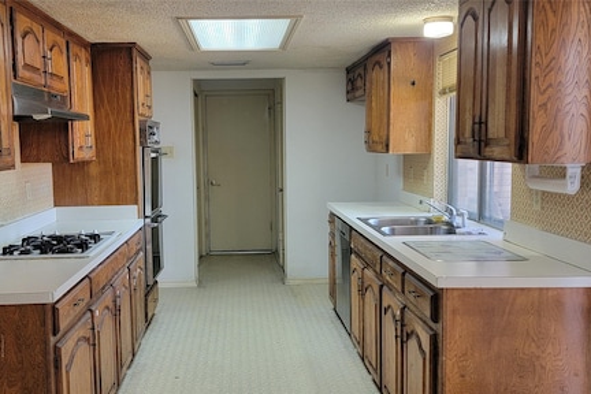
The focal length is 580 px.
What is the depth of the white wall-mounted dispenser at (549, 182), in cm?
230.9
